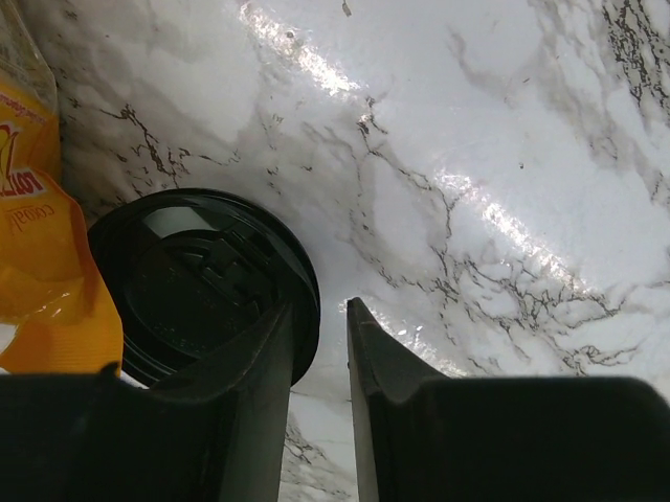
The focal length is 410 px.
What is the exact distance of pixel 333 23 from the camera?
148mm

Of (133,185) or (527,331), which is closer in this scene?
(133,185)

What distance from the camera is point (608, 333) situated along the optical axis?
0.191m

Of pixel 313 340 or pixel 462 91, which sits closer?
pixel 462 91

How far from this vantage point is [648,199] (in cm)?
17.2

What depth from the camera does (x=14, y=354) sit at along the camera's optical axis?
5.30 inches

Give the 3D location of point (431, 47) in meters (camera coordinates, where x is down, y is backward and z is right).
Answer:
(-0.078, -0.152, 0.035)

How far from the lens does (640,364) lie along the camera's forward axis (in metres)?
0.197

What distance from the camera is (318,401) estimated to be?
0.641 ft

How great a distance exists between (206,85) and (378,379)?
0.129 metres

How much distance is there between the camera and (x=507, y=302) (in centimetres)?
18.4

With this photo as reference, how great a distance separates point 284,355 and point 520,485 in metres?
0.101

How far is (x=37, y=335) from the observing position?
0.137m

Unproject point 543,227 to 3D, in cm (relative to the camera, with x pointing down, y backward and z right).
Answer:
(-1.2, -17.4, 8.8)

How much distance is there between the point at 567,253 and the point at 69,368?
0.666 feet

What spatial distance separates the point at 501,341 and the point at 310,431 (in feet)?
0.333

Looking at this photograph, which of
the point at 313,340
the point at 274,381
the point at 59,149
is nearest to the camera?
the point at 274,381

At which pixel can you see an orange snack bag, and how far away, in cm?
[42,261], 11.5 cm
